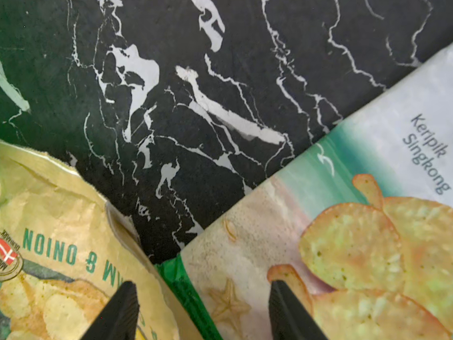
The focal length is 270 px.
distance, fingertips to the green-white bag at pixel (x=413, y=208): 10.5 centimeters
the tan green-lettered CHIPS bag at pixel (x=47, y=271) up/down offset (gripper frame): Down 4.3 centimeters
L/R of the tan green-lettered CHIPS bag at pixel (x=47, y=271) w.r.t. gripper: Left
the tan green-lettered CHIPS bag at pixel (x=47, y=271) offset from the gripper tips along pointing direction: 4.2 centimeters
